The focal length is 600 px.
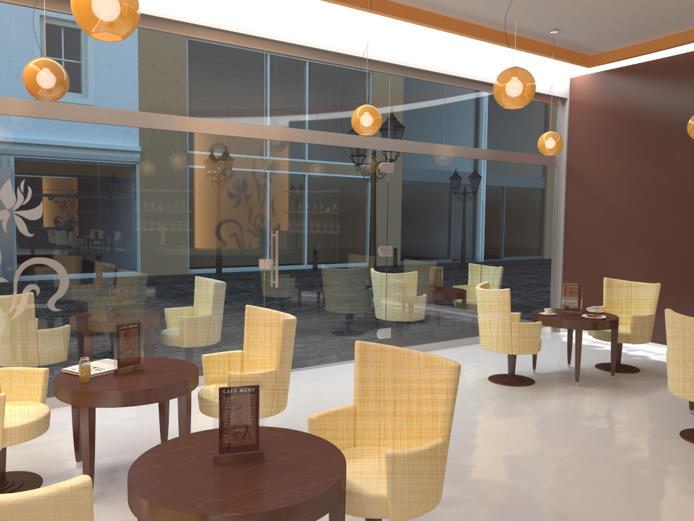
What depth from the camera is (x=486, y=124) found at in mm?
8085

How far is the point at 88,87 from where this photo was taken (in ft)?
17.3

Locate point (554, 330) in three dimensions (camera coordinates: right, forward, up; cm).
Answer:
(316, 916, -106)

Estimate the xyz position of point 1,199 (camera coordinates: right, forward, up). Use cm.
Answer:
(-284, 494, 50)

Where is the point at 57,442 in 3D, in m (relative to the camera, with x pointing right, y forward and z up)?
(-2.15, 4.47, -1.35)

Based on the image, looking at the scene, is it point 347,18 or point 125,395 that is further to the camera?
point 347,18

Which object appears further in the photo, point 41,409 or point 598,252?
point 598,252

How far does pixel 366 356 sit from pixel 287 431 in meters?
0.65

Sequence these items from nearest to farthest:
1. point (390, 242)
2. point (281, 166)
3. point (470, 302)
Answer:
point (281, 166) → point (390, 242) → point (470, 302)

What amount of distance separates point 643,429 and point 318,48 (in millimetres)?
4802

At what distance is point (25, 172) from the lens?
5028mm

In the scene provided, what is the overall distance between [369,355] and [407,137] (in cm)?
456

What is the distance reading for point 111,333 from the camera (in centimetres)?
550

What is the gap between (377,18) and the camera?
6.59m

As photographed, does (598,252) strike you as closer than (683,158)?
No

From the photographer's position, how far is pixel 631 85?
8096 mm

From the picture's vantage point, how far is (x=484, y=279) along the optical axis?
325 inches

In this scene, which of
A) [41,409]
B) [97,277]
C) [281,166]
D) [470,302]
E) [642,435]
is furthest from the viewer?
[470,302]

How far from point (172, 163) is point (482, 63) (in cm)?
436

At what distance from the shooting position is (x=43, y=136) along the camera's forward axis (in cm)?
509

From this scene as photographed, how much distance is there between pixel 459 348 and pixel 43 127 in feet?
17.9

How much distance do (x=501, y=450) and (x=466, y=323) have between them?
3.76 m

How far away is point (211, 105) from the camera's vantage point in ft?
19.3
